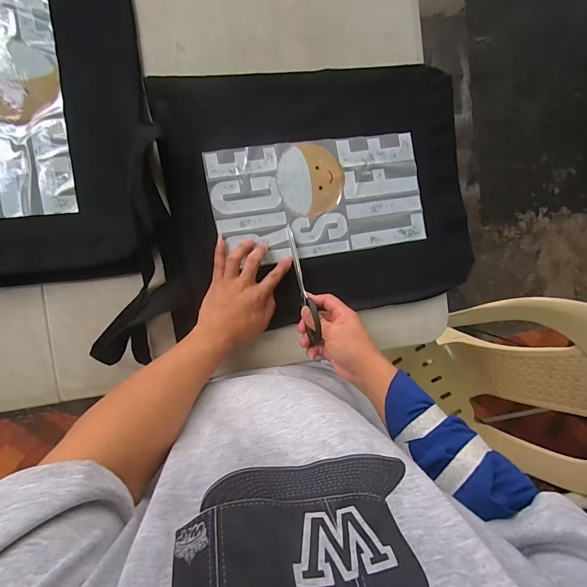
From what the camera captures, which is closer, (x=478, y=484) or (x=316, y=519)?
(x=316, y=519)

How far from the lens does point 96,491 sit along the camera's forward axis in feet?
0.719

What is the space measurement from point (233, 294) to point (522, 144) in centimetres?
162.9

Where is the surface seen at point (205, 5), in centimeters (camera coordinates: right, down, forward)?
(-12.8, -42.1, 48.2)

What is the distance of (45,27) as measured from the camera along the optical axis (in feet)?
1.463

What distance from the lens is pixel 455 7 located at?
1.389 metres

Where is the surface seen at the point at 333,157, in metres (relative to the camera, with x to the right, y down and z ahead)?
(0.062, -0.213, 0.514)

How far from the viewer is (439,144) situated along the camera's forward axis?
0.533 meters

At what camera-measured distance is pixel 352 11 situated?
20.11 inches

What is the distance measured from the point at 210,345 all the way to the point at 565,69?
213.1 centimetres

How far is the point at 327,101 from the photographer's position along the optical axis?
0.506 meters

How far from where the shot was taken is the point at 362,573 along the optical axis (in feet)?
0.582

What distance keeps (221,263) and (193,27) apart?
1.136ft

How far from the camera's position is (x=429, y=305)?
0.552 m

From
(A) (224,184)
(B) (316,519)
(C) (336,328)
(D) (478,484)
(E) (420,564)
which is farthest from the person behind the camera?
(A) (224,184)

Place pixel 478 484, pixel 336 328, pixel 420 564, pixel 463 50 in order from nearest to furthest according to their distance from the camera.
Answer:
pixel 420 564
pixel 478 484
pixel 336 328
pixel 463 50

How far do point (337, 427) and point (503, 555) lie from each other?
139 mm

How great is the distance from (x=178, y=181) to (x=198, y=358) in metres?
0.255

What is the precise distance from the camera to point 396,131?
21.02 inches

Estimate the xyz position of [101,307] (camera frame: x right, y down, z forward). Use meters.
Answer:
(-0.270, 0.020, 0.464)

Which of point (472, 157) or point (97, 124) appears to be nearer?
point (97, 124)

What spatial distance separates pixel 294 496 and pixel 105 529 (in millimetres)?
125

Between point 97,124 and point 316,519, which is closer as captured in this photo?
point 316,519
